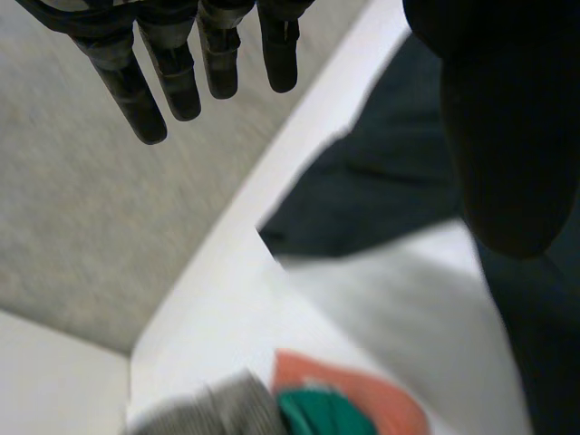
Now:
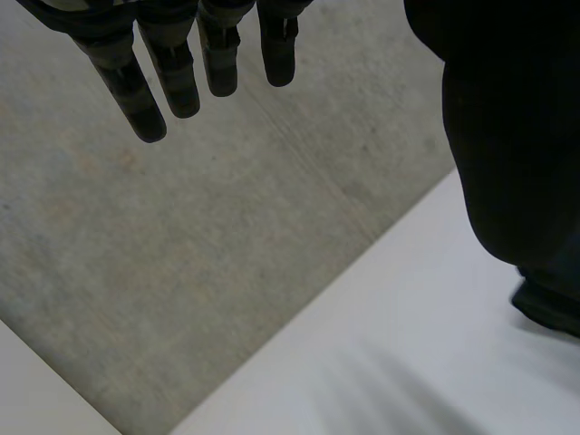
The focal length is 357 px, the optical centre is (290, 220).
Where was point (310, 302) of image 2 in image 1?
[229, 204]
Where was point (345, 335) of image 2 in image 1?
[257, 223]
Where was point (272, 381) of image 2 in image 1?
[210, 272]
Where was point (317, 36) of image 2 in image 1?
out of view
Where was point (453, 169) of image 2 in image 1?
[329, 61]
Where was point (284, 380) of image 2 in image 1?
[219, 268]
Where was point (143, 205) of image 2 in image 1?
[46, 153]
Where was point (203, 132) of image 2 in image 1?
[81, 67]
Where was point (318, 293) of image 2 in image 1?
[234, 195]
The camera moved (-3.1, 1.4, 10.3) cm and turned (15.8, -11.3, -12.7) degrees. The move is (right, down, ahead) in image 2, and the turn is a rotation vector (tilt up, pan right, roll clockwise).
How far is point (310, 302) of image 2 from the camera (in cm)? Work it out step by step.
Match in image 1: (229, 204)
Lens distortion: small
Corrected for the turn = (229, 204) rotated by (-15.8, 11.3, 12.7) degrees = (293, 298)
Disparity in x = 293 − 310 = -17 px
Pixels from centre = 293 − 290 = 3 px
Depth = (focal length × move right − pixels from centre × move ahead) / disparity = (357 × (-3.1) − 3 × 10.3) / (-17) = (-1106.7 − 30.9) / (-17) = -1137.6 / (-17) = 66.9 cm
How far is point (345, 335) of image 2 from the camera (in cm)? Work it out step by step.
Match in image 1: (257, 223)
Lens distortion: small
Corrected for the turn = (257, 223) rotated by (-15.8, 11.3, 12.7) degrees = (316, 324)
Disparity in x = 316 − 345 = -29 px
Pixels from centre = 316 − 290 = 26 px
Depth = (focal length × move right − pixels from centre × move ahead) / disparity = (357 × (-3.1) − 26 × 10.3) / (-29) = (-1106.7 − 267.8) / (-29) = -1374.5 / (-29) = 47.4 cm
